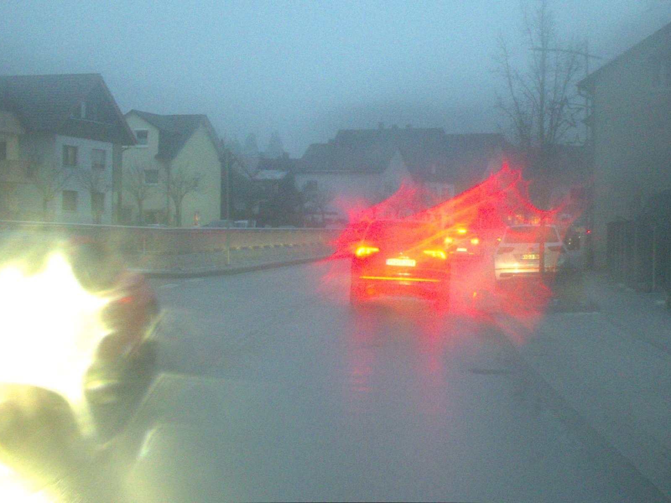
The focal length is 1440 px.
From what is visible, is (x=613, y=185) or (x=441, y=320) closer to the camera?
(x=441, y=320)

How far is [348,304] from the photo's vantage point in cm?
2489

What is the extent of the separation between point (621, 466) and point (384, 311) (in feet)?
52.2

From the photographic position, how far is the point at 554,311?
2465cm

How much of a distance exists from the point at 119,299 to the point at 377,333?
43.5 ft

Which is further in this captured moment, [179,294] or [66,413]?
[179,294]

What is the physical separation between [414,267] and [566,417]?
1372 cm

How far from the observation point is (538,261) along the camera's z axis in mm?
34435

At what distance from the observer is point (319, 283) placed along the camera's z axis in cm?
2479

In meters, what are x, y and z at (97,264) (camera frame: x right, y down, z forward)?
(-2.02, 0.11, 12.19)

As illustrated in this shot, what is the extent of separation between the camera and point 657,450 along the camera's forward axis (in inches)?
383

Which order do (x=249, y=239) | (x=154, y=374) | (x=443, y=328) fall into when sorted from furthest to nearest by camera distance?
(x=249, y=239)
(x=443, y=328)
(x=154, y=374)

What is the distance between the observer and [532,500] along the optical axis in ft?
26.4

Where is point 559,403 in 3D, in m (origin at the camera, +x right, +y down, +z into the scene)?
(1.96, 1.32, 12.54)

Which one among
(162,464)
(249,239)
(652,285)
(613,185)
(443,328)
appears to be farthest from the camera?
(613,185)

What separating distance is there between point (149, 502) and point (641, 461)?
3329 millimetres

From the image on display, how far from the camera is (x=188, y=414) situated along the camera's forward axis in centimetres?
1101

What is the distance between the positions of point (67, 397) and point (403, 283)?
14.6m

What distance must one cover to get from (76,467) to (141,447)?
864mm

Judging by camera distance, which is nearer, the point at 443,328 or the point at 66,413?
the point at 66,413

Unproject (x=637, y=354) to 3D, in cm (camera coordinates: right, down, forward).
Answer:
(341, 115, 1619)

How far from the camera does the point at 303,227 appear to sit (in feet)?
176

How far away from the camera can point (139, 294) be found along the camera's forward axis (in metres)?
12.6
